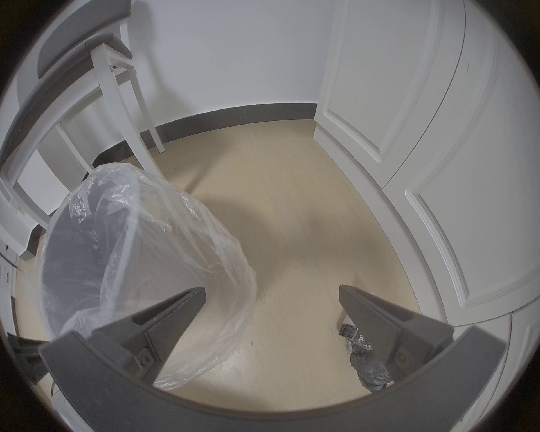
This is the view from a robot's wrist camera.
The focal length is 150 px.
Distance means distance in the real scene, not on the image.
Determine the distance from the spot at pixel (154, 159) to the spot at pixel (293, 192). ~60.8 cm.
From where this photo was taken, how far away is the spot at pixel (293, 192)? ~42.2 cm.
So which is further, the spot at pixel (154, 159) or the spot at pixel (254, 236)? The spot at pixel (154, 159).
